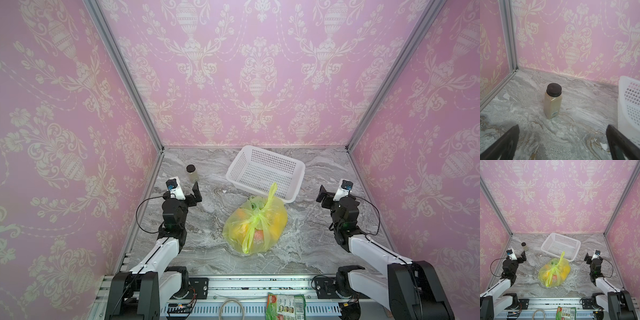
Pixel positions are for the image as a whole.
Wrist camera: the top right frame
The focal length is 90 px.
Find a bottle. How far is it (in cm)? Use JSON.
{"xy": [553, 102], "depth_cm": 25.2}
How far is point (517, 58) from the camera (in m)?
0.52
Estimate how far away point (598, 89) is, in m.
0.47
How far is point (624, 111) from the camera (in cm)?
23.0
